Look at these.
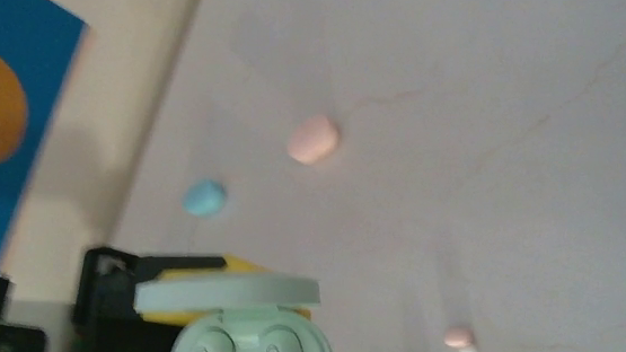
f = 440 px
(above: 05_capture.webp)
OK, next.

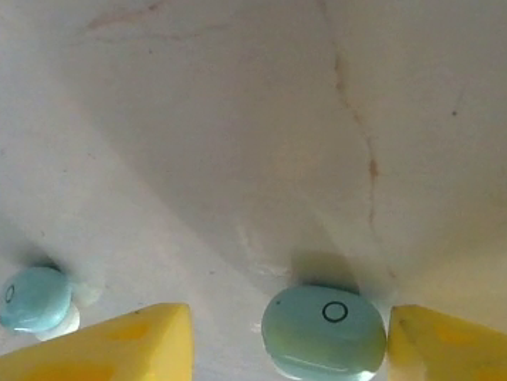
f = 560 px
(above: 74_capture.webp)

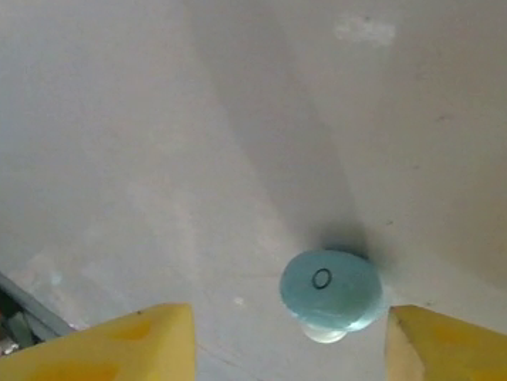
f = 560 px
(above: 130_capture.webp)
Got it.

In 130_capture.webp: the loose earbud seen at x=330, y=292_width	19 millimetres
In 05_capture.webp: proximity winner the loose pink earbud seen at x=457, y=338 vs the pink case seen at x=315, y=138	the loose pink earbud
